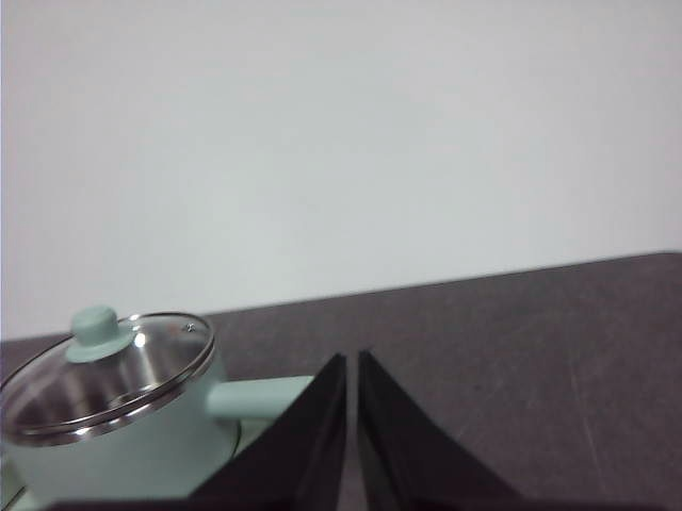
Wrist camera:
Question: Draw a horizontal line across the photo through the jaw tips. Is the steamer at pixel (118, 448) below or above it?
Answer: below

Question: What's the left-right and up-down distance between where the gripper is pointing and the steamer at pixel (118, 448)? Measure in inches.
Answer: left: 5.8, down: 6.1

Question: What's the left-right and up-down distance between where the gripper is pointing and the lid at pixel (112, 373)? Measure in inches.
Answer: left: 6.5, down: 5.0

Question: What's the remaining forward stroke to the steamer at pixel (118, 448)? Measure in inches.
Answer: 5.4

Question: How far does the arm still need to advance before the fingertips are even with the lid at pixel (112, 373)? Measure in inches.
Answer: 7.0

